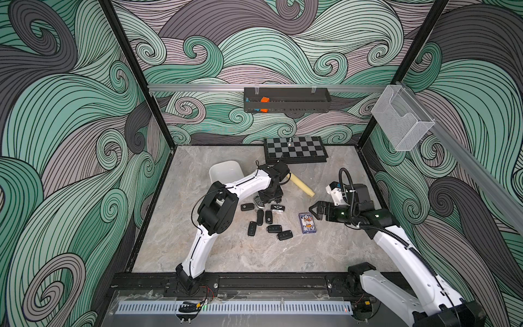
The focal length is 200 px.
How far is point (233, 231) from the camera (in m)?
0.890
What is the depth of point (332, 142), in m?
1.278
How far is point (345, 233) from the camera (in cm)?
88.1
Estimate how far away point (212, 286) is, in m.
0.735
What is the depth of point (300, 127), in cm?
118.4
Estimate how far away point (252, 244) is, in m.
0.856
